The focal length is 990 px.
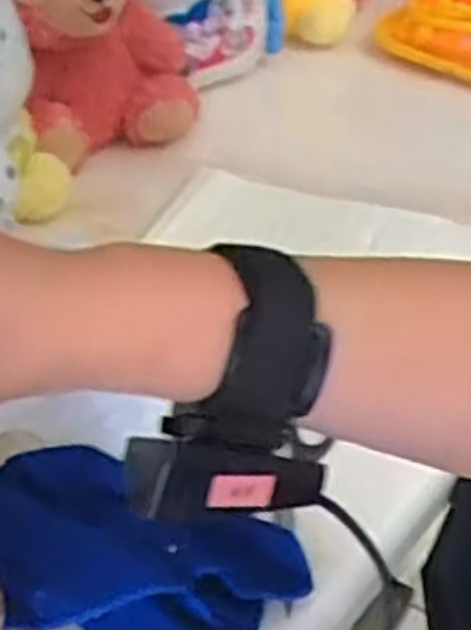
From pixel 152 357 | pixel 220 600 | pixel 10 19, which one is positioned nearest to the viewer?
pixel 152 357

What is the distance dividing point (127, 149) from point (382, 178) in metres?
0.21

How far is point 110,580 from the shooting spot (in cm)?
50.5

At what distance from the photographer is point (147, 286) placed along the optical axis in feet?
1.06

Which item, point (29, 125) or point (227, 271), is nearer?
point (227, 271)

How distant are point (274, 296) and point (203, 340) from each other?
0.03 meters

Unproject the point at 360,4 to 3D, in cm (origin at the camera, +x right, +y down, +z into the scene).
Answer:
(11.9, -29.7, 97.7)

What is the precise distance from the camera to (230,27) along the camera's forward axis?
856mm

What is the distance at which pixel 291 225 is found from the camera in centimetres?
79.6

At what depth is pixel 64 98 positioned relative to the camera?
2.562ft

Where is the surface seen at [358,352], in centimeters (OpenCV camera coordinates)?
(4.1, 1.3, 33.9)

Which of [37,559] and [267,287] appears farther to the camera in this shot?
[37,559]

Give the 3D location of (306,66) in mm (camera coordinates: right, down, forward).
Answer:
(63, -224, 916)

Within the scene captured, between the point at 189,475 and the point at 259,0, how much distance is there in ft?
2.06

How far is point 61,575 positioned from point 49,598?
0.01m

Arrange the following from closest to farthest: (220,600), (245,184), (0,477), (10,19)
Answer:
(220,600), (0,477), (10,19), (245,184)

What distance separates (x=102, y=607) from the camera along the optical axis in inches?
19.59

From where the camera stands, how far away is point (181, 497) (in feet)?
1.12

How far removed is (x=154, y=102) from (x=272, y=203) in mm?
138

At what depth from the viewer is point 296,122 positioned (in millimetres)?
868

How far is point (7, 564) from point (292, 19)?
0.60m

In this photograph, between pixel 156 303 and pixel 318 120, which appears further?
pixel 318 120

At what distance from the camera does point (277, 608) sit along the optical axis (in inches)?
20.37
